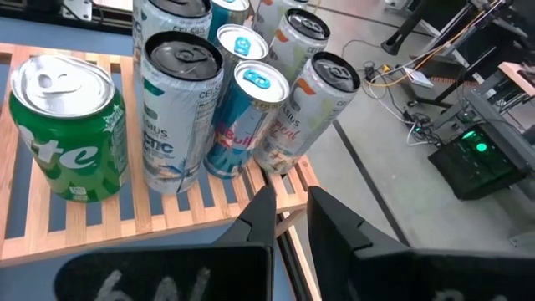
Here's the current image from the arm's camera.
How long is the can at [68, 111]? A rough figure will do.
126 millimetres
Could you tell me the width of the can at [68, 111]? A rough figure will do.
68 millimetres
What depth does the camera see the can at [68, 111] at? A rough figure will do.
165 millimetres
